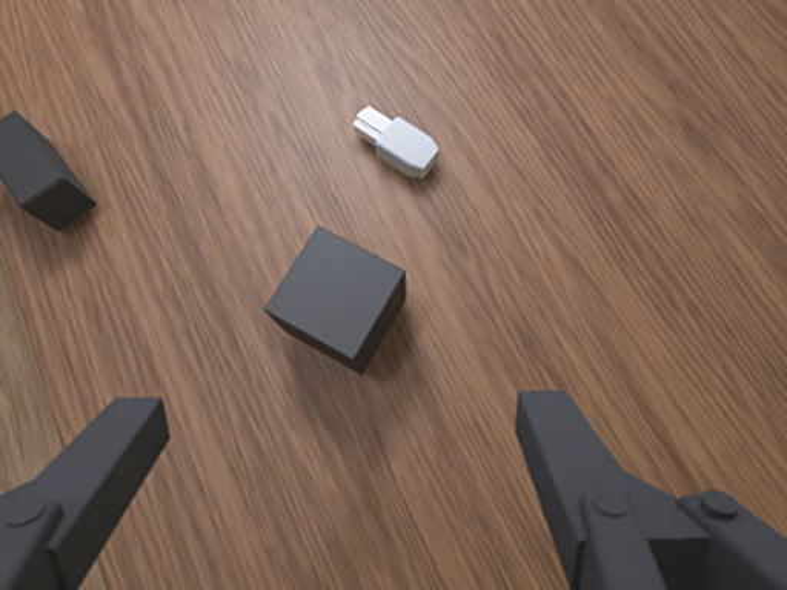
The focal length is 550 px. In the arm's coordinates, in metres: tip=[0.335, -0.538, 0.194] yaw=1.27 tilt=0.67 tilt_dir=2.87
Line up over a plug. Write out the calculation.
Plug: at (397, 143)
Where the gripper would land, going straight down: (375, 436)
Gap right in the image ≈ 0.011 m
Gap up in the image ≈ 0.126 m
Image right, in the arm's axes = (cos(yaw), sin(yaw)) = (cos(1.27), sin(1.27)) = (0.296, 0.955)
Image up, in the arm's axes = (-sin(yaw), cos(yaw)) = (-0.955, 0.296)
Move = gap right × image right + gap up × image up = 0.011 × (0.296, 0.955) + 0.126 × (-0.955, 0.296) = (-0.117, 0.048) m
Goal = tip + move = (0.335, -0.538) + (-0.117, 0.048) = (0.218, -0.490) m
Distance to move = √((-0.117)² + 0.048²) = 0.126 m
Already lined up (within 0.02 m)? 0.126 ≥ 0.02, so no
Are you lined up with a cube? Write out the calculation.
Cube: at (338, 298)
Where the gripper would land, going straight down: (375, 436)
Gap right in the image ≈ -0.010 m
Gap up in the image ≈ 0.047 m
Image right, in the arm's axes = (cos(yaw), sin(yaw)) = (cos(1.27), sin(1.27)) = (0.296, 0.955)
Image up, in the arm's axes = (-sin(yaw), cos(yaw)) = (-0.955, 0.296)
Move = gap right × image right + gap up × image up = -0.010 × (0.296, 0.955) + 0.047 × (-0.955, 0.296) = (-0.048, 0.004) m
Goal = tip + move = (0.335, -0.538) + (-0.048, 0.004) = (0.287, -0.534) m
Distance to move = √((-0.048)² + 0.004²) = 0.048 m
Lined up (within 0.02 m)? 0.048 ≥ 0.02, so no
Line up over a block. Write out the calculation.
Block: at (39, 175)
Where the gripper would land, going straight down: (375, 436)
Gap right in the image ≈ -0.138 m
Gap up in the image ≈ 0.107 m
Image right, in the arm's axes = (cos(yaw), sin(yaw)) = (cos(1.27), sin(1.27)) = (0.296, 0.955)
Image up, in the arm's axes = (-sin(yaw), cos(yaw)) = (-0.955, 0.296)
Move = gap right × image right + gap up × image up = -0.138 × (0.296, 0.955) + 0.107 × (-0.955, 0.296) = (-0.143, -0.100) m
Goal = tip + move = (0.335, -0.538) + (-0.143, -0.100) = (0.192, -0.638) m
Distance to move = √((-0.143)² + (-0.100)²) = 0.174 m
Already lined up (within 0.02 m)? 0.174 ≥ 0.02, so no
